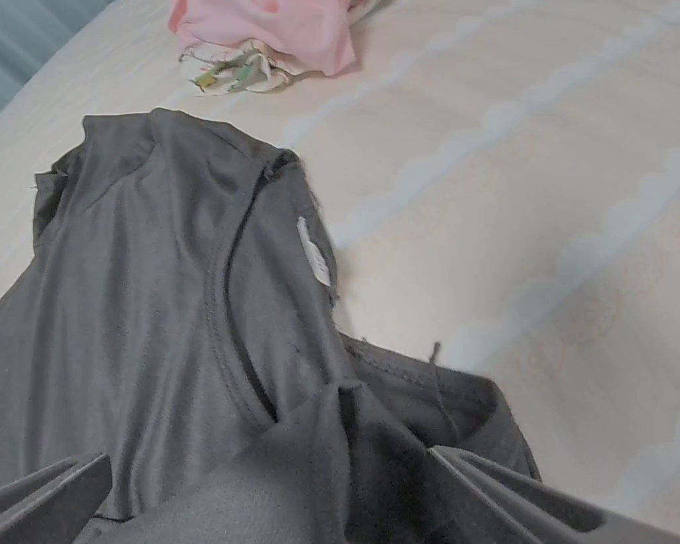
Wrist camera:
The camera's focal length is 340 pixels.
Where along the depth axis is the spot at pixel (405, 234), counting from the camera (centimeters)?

15.7 centimeters

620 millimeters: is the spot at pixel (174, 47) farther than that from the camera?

no

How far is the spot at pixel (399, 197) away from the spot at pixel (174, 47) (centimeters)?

36.1 centimeters

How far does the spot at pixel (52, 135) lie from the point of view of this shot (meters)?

0.370 meters

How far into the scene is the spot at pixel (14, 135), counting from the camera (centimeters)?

48.4 centimeters

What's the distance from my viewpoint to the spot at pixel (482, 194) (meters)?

0.155 meters

